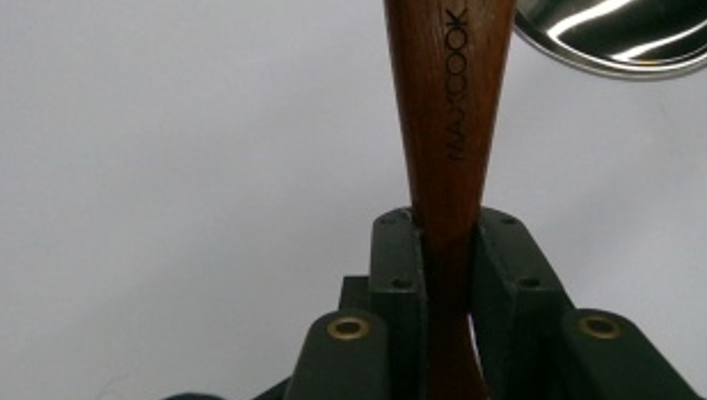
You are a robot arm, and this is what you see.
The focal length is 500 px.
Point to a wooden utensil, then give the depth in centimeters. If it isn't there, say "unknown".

<454, 74>, 8 centimeters

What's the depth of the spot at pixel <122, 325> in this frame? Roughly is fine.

21 centimeters

